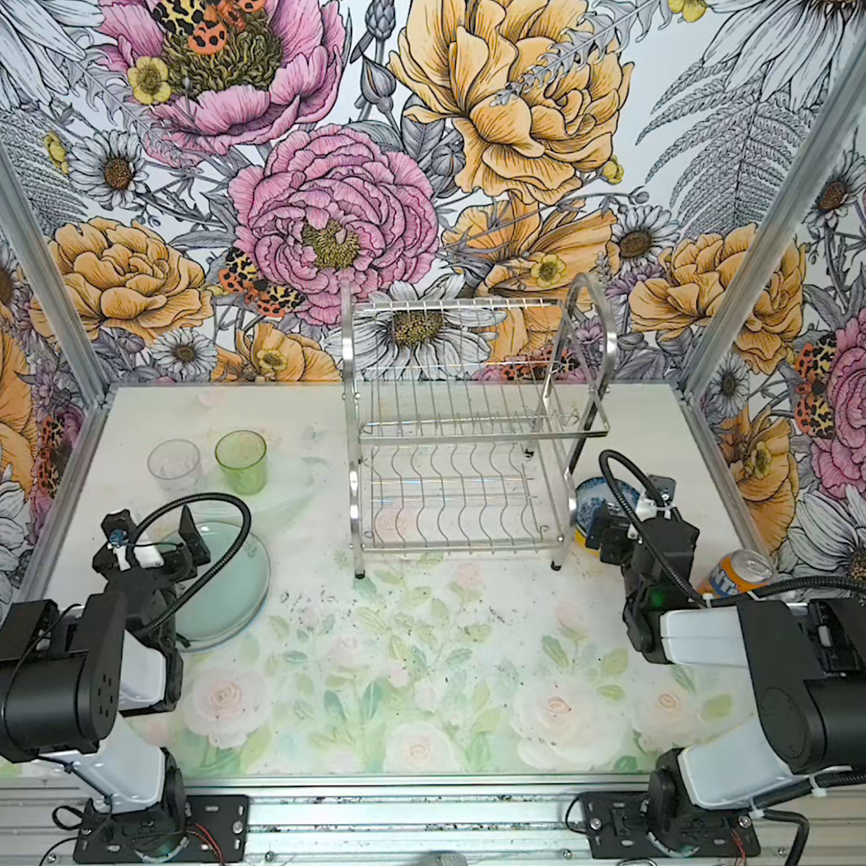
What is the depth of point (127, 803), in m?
0.615
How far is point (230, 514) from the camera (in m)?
1.055
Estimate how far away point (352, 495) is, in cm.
90.1
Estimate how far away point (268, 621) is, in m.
0.927
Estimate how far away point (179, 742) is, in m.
0.821
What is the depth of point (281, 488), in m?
1.095
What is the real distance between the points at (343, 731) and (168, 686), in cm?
25.0
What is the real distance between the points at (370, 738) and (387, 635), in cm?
14.4
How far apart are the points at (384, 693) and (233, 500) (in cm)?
34.7
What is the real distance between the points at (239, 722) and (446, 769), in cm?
27.8
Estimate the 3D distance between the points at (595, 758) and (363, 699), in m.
0.311
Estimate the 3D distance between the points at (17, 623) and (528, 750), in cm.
63.1
